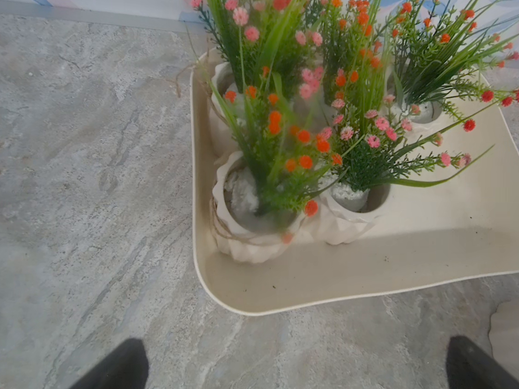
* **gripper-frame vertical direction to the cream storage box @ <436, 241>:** down
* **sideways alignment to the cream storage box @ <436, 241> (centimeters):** right 17
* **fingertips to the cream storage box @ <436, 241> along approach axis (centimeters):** 24
